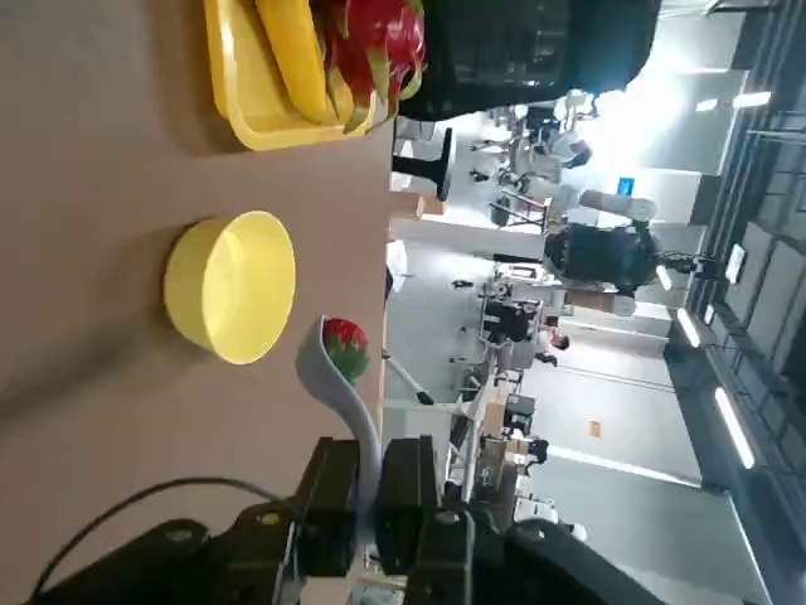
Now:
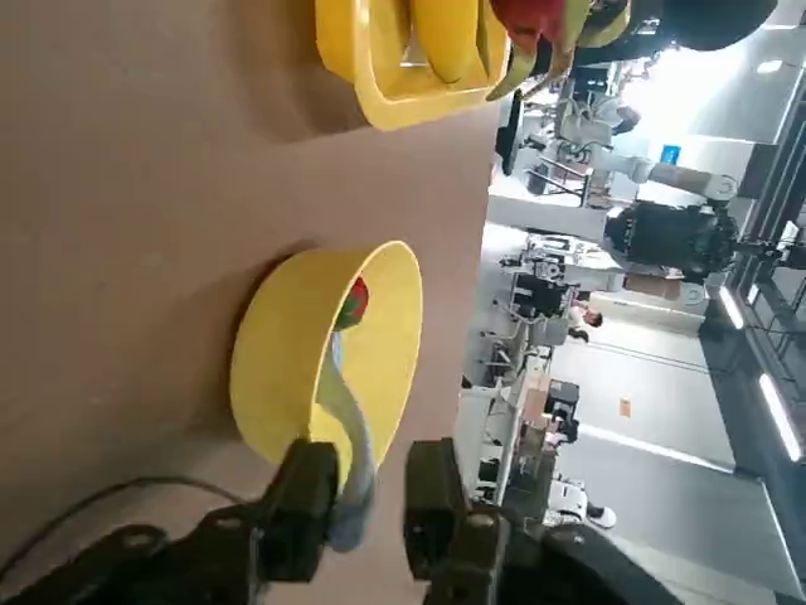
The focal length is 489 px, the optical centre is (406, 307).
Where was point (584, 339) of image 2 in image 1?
[553, 363]
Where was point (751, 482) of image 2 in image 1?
[718, 495]
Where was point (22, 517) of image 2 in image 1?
[55, 319]
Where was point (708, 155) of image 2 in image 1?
[660, 186]
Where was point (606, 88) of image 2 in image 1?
[560, 126]
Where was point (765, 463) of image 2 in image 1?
[730, 476]
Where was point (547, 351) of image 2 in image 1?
[516, 375]
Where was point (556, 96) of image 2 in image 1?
[510, 133]
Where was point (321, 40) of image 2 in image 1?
[215, 97]
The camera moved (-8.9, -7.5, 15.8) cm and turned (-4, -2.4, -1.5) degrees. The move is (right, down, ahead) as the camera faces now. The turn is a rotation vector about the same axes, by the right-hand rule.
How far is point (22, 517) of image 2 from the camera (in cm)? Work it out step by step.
Same point in image 1: (55, 319)
Lens distortion: small
Without the rotation = (55, 319) rotated by (4, 2.4, 1.5) degrees = (85, 276)
Disparity in y = 276 - 517 = -241 px
Pixels from centre = 276 - 307 = -31 px
Depth = (focal length · move down - pixels from centre · move ahead) / disparity = (489 · (-7.5) - (-31) · 15.8) / (-241) = (-3667.5 - (-489.8)) / (-241) = -3177.7 / (-241) = 13.2 cm
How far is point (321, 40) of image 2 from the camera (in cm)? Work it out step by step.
Same point in image 1: (215, 97)
Lens distortion: small
Without the rotation = (215, 97) rotated by (4, 2.4, 1.5) degrees = (238, 54)
Disparity in x = 238 - 321 = -83 px
Pixels from centre = 238 - 406 = -168 px
Depth = (focal length · move right - pixels from centre · move ahead) / disparity = (489 · (-8.9) - (-168) · 15.8) / (-83) = (-4352.1 - (-2654.4)) / (-83) = -1697.7 / (-83) = 20.5 cm
